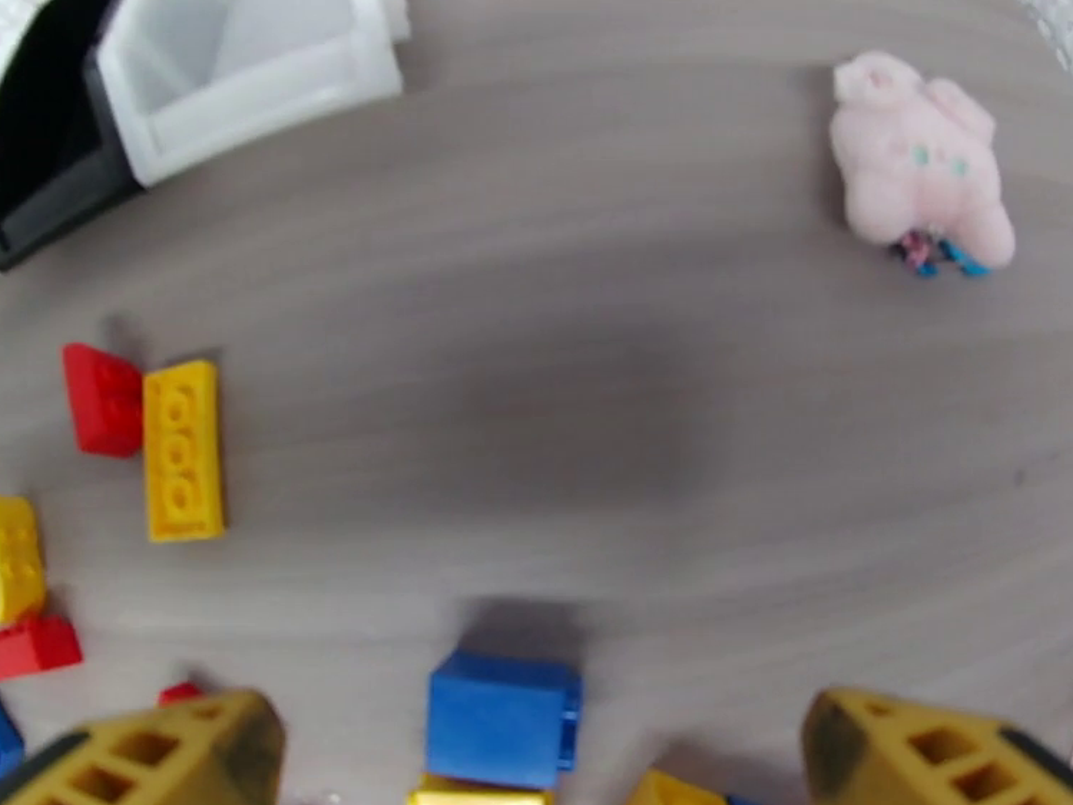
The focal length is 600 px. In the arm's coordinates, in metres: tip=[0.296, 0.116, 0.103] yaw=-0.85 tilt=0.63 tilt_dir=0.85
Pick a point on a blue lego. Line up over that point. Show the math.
Blue lego: at (500, 714)
Where the gripper would land: (585, 638)
Error right in the picture ≈ -0.022 m
Error up in the picture ≈ -0.017 m
Picture right, in the arm's axes = (cos(yaw), sin(yaw)) = (cos(-0.85), sin(-0.85)) = (0.660, -0.751)
Picture up, in the arm's axes = (-sin(yaw), cos(yaw)) = (0.751, 0.660)
Move = error right × picture right + error up × picture up = -0.022 × (0.660, -0.751) + (-0.017) × (0.751, 0.660) = (-0.027, 0.005) m
Goal = tip + move = (0.296, 0.116) + (-0.027, 0.005) = (0.269, 0.121) m
Distance to move = √((-0.027)² + 0.005²) = 0.027 m
Lined up already (within 0.02 m)? 0.027 ≥ 0.02, so no
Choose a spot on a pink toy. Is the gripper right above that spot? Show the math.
Pink toy: at (914, 153)
Where the gripper would land: (585, 638)
Error right in the picture ≈ 0.118 m
Error up in the picture ≈ 0.151 m
Picture right, in the arm's axes = (cos(yaw), sin(yaw)) = (cos(-0.85), sin(-0.85)) = (0.660, -0.751)
Picture up, in the arm's axes = (-sin(yaw), cos(yaw)) = (0.751, 0.660)
Move = error right × picture right + error up × picture up = 0.118 × (0.660, -0.751) + 0.151 × (0.751, 0.660) = (0.191, 0.011) m
Goal = tip + move = (0.296, 0.116) + (0.191, 0.011) = (0.487, 0.127) m
Distance to move = √(0.191² + 0.011²) = 0.191 m
Lined up (within 0.02 m)? 0.191 ≥ 0.02, so no
